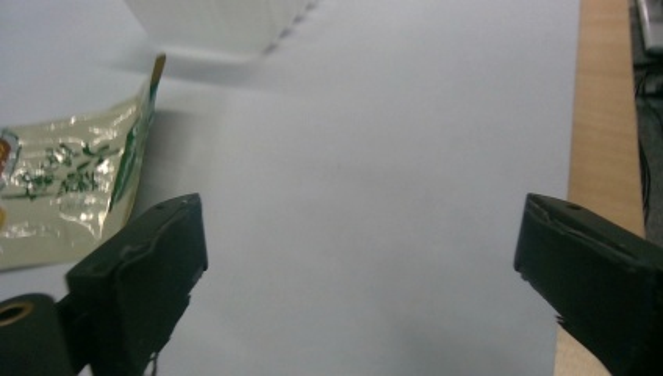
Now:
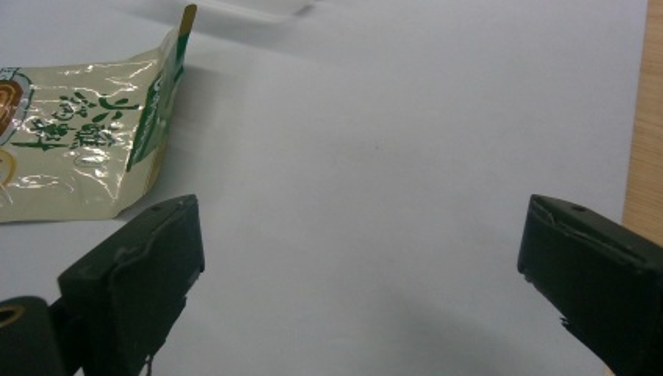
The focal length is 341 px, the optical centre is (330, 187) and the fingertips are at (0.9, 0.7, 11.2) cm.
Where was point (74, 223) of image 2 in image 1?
[61, 265]
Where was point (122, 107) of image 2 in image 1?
[104, 153]
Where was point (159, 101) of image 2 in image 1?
[136, 144]
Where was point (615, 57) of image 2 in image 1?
[553, 63]
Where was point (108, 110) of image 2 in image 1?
[91, 158]
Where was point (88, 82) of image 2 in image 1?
[72, 134]
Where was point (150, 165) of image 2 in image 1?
[127, 203]
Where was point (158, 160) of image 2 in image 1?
[133, 197]
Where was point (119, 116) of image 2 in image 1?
[101, 162]
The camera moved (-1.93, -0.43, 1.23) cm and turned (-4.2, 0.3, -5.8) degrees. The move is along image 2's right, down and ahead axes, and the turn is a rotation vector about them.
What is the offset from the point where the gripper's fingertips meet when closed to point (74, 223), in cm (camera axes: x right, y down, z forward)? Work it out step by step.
Match in image 1: (61, 265)
Lens distortion: small
Corrected for the turn = (61, 265) rotated by (4.2, -0.3, 5.8) degrees = (56, 212)
Shift in x = 56 − 74 = -18 px
Pixels from centre = 56 − 330 = -274 px
Depth = (focal length × move right − pixels from centre × move ahead) ÷ shift = (341 × (-1.93) − (-274) × 1.23) ÷ (-18) = (-658.13 − (-337.02)) ÷ (-18) = -321.11 ÷ (-18) = 17.8 cm
Right of the camera = (x − centre x) × depth ÷ focal length = (74 − 330) × 17.8 ÷ 341 = -13.4 cm
Down from the camera = (y − centre y) × depth ÷ focal length = (223 − 187) × 17.8 ÷ 341 = 1.9 cm
Offset = (right, down, depth) − fingertips = (-13.4, 1.9, 17.8) − (0.9, 0.7, 11.2) = (-14.3, 1.2, 6.6) cm
Is that point where the fingertips would close? no
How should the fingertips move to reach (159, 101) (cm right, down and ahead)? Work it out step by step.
Match in image 1: (136, 144)
Lens distortion: small
Corrected for the turn = (136, 144) rotated by (4.2, -0.3, 5.8) degrees = (138, 98)
Shift in x = 138 − 159 = -21 px
Pixels from centre = 138 − 330 = -192 px
Depth = (focal length × move right − pixels from centre × move ahead) ÷ shift = (341 × (-1.93) − (-192) × 1.23) ÷ (-21) = (-658.13 − (-236.16)) ÷ (-21) = -421.97 ÷ (-21) = 20.1 cm
Right of the camera = (x − centre x) × depth ÷ focal length = (159 − 330) × 20.1 ÷ 341 = -10.1 cm
Down from the camera = (y − centre y) × depth ÷ focal length = (101 − 187) × 20.1 ÷ 341 = -5.1 cm
Offset = (right, down, depth) − fingertips = (-10.1, -5.1, 20.1) − (0.9, 0.7, 11.2) = (-11.0, -5.8, 8.9) cm
Is that point where the fingertips would close? no
